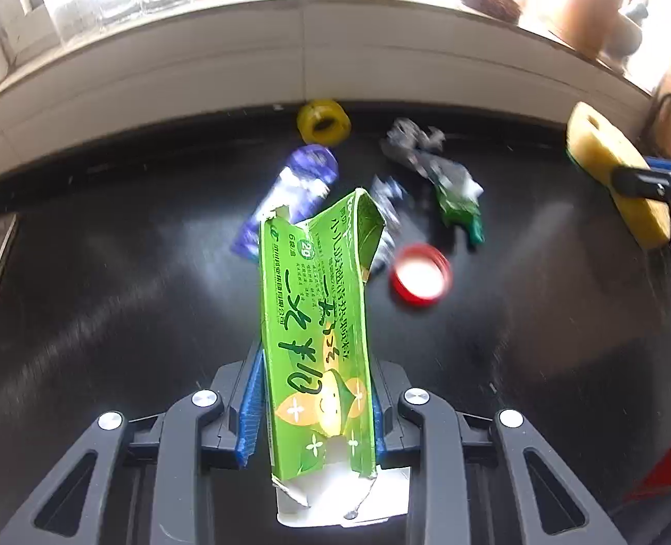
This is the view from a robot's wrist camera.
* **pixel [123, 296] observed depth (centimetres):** 24.7
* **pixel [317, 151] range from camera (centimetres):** 31.1
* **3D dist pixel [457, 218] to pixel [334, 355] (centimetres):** 22.1
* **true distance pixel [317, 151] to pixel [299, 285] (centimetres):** 23.6
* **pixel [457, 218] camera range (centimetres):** 28.1
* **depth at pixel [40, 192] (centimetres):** 30.5
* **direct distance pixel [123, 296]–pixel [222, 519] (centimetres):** 21.3
